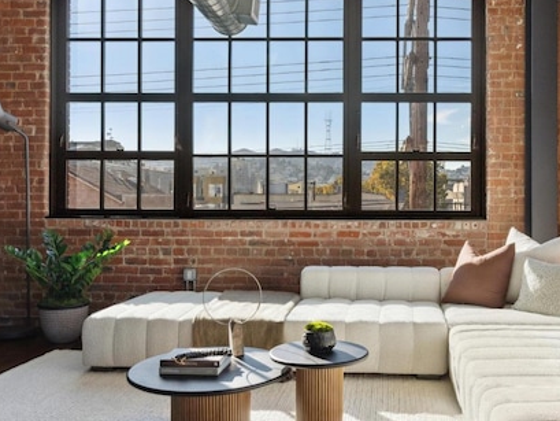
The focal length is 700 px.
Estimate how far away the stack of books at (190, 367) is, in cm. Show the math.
Opposite edges: (158, 368), (229, 366)
True size ≈ 37.2 cm
Size in the image = √((229 - 158)² + (368 - 366)²) = 71 px
Depth = focal length · true size / size in the image = 700 · 37.2 / 71 = 366.8 cm
